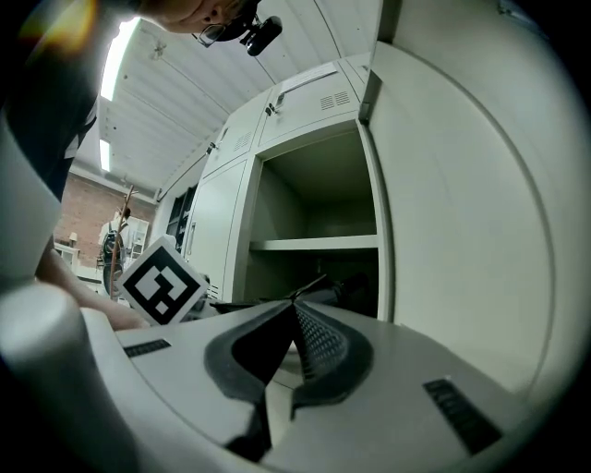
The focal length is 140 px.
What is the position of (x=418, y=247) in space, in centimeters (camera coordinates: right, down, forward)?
(10.5, 1.1, 9.7)

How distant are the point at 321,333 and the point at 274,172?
0.40m

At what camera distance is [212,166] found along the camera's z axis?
440 mm

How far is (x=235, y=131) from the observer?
435 mm

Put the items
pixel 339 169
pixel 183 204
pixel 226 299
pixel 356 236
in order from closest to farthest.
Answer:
pixel 356 236 < pixel 226 299 < pixel 339 169 < pixel 183 204

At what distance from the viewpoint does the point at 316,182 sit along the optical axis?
0.44 m

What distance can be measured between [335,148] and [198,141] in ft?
7.54

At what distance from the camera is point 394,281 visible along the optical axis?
0.13 m

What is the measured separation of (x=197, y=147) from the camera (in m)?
1.65

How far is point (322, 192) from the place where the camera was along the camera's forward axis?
1.646 feet

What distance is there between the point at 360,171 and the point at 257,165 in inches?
11.29

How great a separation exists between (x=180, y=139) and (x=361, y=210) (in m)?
2.54

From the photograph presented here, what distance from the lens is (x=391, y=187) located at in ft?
0.47

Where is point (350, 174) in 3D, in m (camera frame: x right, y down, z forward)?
(0.163, -0.180, 0.381)

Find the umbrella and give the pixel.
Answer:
[349,290]

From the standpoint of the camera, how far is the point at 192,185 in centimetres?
219.0

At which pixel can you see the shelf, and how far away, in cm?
(314, 243), 24.5 cm

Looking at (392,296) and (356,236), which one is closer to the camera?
(392,296)

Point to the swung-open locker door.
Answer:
(462, 213)

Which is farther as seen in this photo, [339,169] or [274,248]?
[339,169]
